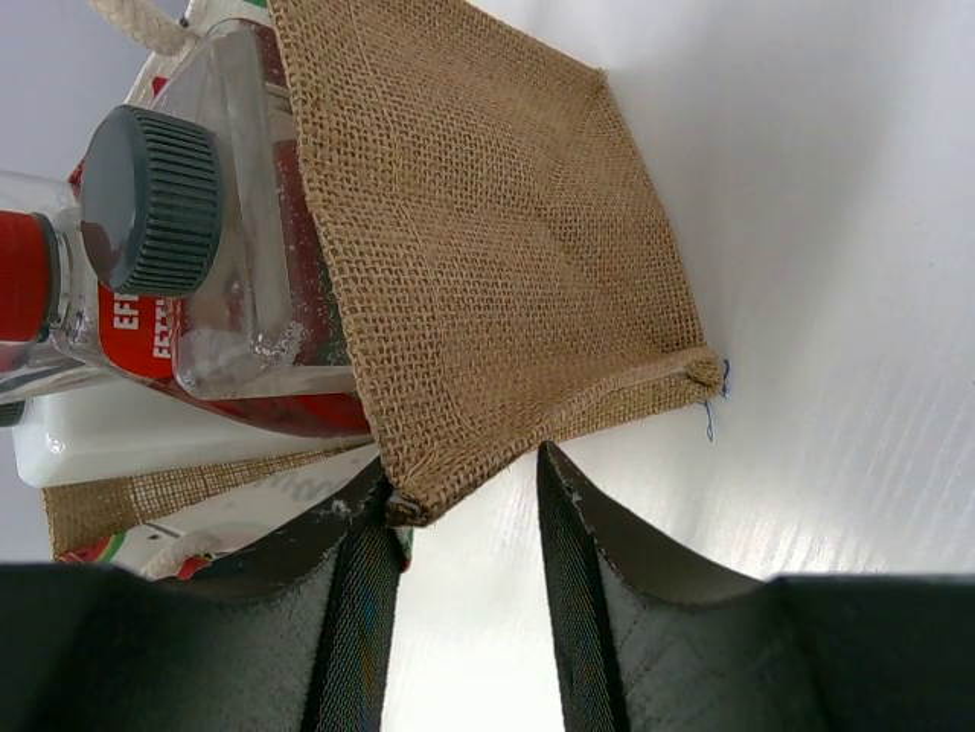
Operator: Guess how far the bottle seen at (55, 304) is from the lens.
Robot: 139 millimetres
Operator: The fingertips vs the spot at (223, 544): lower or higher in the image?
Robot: higher
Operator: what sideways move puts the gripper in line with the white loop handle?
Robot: 79 millimetres left
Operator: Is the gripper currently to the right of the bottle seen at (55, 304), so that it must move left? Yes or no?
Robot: yes
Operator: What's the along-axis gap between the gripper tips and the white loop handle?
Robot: 81 millimetres
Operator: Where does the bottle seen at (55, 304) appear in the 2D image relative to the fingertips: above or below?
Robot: above
